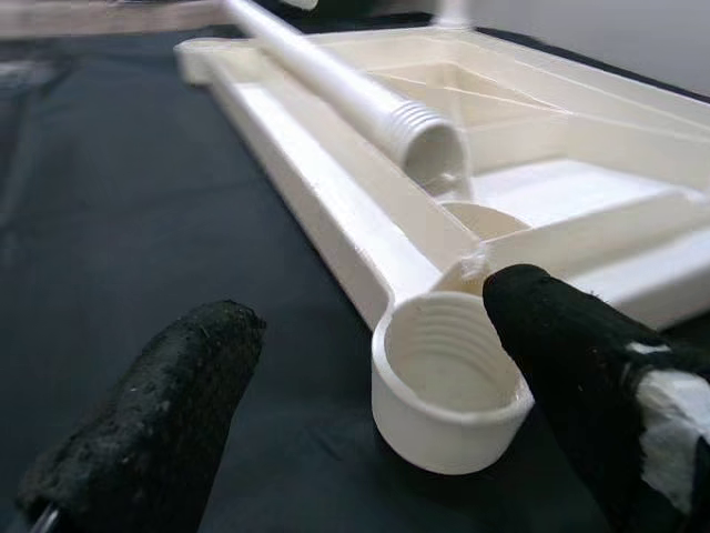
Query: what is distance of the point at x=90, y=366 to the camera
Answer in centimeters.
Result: Estimated at 17.5 cm.
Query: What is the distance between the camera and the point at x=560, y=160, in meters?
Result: The camera is 0.313 m from the point at x=560, y=160.
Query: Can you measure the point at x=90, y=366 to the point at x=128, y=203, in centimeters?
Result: 12.1 cm
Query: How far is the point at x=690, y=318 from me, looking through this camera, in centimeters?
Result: I'd say 19.5 cm.
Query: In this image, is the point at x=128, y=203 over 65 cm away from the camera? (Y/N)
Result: N
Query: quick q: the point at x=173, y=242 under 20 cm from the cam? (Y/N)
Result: N
